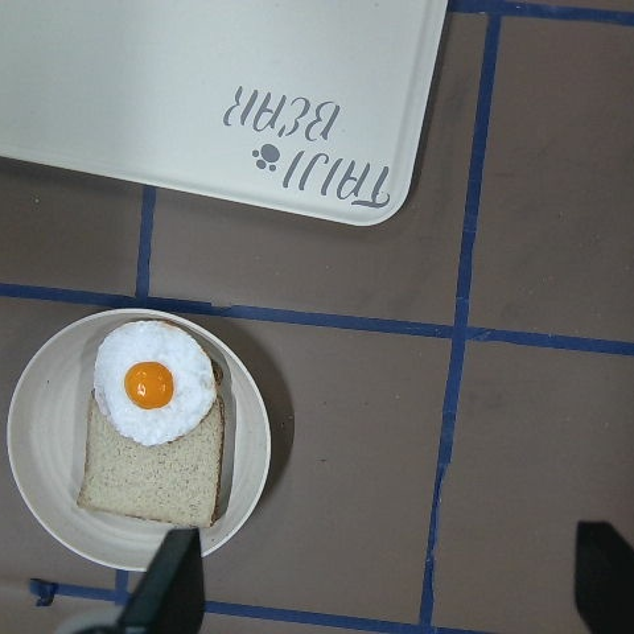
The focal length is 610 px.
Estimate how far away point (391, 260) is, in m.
0.462
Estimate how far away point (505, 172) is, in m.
0.453
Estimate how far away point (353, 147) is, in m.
0.454
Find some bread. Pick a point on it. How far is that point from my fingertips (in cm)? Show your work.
Where the fingertips would meet: at (384, 538), depth ≈ 16.0 cm
Bread: at (165, 482), depth ≈ 46.6 cm
Forward = object depth - fingertip depth = 46.6 - 16.0 = 30.6 cm
Right of the fingertips ≈ -14.3 cm
Down from the fingertips ≈ 6.8 cm
Total distance = sqrt(forward^2 + right^2 + down^2) = sqrt(30.6^2 + (-14.3)^2 + 6.8^2) = 34.5 cm
